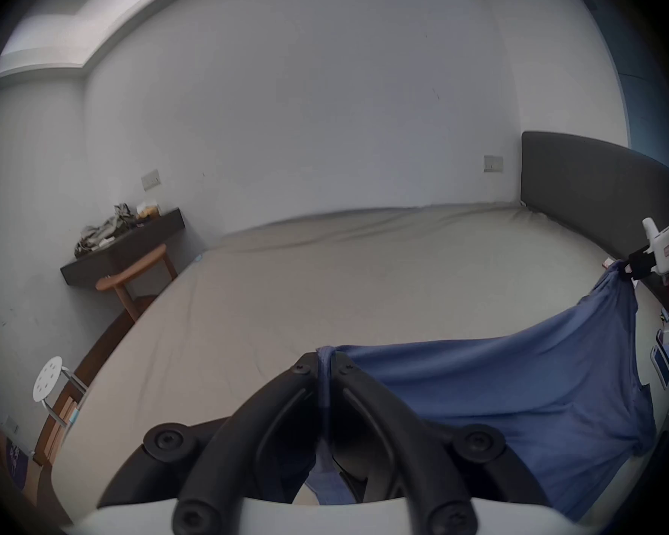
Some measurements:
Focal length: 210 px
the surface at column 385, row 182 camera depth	107.5 centimeters
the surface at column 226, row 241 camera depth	105.1 centimeters
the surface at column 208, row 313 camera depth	53.3 centimeters
